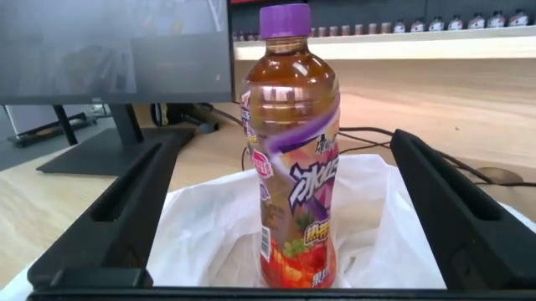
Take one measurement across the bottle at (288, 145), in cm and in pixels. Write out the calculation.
True size ≈ 5.8 cm
Opposite edges: (248, 145), (337, 145)
Apparent size = 337 − 248 = 89 px
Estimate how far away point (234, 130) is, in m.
0.59
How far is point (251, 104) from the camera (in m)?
0.17
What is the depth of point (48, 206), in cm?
40.1
